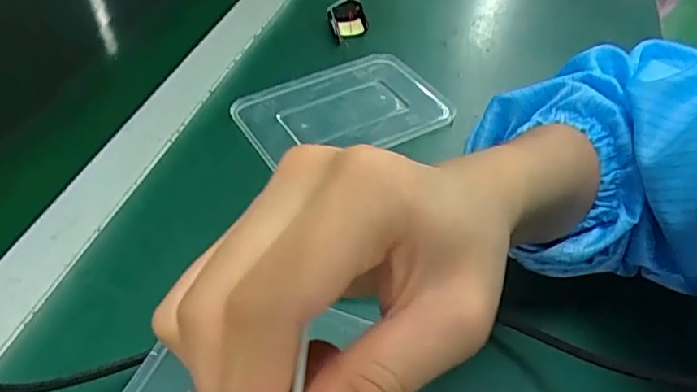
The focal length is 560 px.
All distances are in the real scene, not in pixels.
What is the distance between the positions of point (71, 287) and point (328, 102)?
251 millimetres

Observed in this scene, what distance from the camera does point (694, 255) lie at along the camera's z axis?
0.887 ft

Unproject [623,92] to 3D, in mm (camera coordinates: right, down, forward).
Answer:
(143, -54, 292)

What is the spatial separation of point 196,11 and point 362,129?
2.367 feet

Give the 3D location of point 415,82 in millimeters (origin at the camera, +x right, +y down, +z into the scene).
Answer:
(62, -106, 520)

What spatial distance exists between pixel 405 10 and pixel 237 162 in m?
0.276

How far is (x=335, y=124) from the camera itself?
0.476 metres

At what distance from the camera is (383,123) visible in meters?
0.471

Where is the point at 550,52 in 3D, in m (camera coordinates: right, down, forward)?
(0.251, -0.179, 0.696)

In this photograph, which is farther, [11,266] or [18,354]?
[11,266]

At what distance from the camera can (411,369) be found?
142 millimetres

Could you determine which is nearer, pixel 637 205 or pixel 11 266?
pixel 637 205

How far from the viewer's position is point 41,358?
320mm

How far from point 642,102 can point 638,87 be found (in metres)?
0.010

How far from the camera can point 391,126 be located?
467mm

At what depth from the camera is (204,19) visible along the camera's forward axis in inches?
41.72

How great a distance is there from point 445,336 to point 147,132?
0.382 meters

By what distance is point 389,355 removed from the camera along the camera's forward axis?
0.463ft

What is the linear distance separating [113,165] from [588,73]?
0.343m

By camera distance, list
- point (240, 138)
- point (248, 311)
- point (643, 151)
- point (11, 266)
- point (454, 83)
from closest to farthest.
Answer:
1. point (248, 311)
2. point (643, 151)
3. point (11, 266)
4. point (240, 138)
5. point (454, 83)

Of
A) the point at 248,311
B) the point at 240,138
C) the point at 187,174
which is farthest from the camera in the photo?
the point at 240,138

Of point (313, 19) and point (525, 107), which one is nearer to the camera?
point (525, 107)

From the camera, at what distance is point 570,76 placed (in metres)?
0.315
